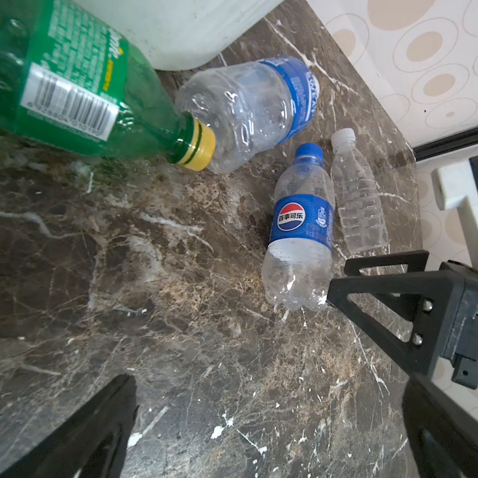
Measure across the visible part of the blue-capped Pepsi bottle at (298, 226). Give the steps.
Actual size ≈ 5.2 cm
Edge pixels: (272, 226), (332, 227)
Apparent size = √((332 − 272)² + (227 − 226)²) = 60 px
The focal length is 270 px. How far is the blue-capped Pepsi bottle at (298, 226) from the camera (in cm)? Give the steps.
Depth = focal length × actual size / apparent size = 270 × 5.2 / 60 = 23.4 cm
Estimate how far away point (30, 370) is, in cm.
13.1
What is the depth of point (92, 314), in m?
0.152
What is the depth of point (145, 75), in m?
0.135
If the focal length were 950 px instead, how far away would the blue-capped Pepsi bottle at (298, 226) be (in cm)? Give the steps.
Depth = focal length × actual size / apparent size = 950 × 5.2 / 60 = 82.3 cm
